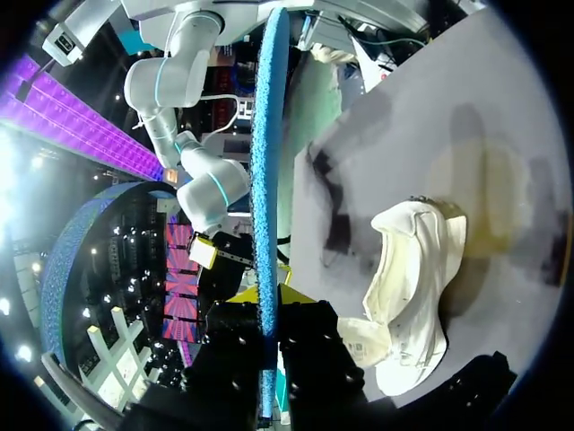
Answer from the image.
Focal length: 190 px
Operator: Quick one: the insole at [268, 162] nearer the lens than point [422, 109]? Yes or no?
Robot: Yes.
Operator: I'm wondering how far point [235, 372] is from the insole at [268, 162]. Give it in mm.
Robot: 74 millimeters
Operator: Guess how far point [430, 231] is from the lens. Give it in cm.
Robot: Maybe 14.6 centimeters.
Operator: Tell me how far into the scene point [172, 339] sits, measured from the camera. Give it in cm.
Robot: About 491.0 centimeters.
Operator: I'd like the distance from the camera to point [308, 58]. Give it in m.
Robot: Roughly 2.893 meters.
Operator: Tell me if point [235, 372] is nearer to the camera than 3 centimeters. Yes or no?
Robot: No.
